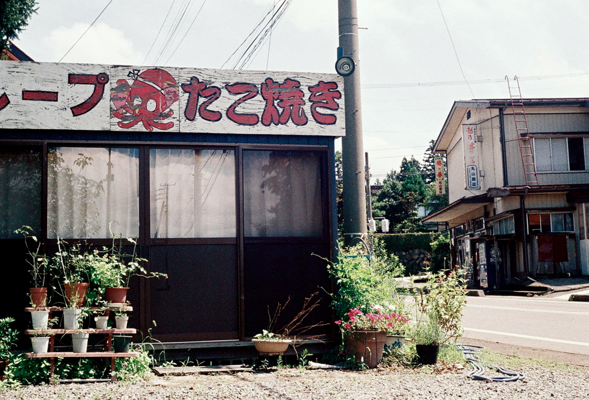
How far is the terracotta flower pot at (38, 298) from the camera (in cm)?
686.7
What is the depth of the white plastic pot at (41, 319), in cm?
666.4
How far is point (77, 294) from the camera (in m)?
6.887
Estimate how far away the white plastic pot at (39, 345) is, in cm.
655.1
